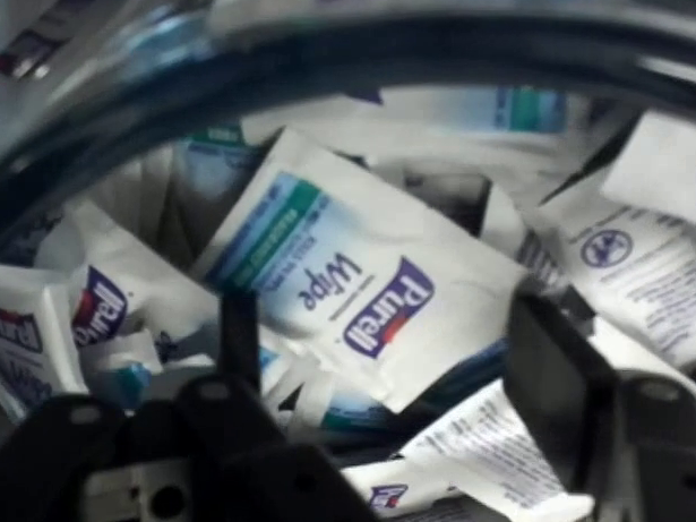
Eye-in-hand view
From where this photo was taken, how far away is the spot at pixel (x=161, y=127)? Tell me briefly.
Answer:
Roughly 8.6 cm.
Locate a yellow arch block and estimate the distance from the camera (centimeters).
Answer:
I don't see the yellow arch block anywhere in the frame.
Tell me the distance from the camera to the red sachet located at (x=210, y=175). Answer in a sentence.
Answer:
This photo doesn't show any red sachet.
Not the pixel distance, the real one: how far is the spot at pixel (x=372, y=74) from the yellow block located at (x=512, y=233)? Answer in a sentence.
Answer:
I can't tell, because I don't see any yellow block.
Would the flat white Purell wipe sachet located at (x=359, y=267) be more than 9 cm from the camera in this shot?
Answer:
Yep.
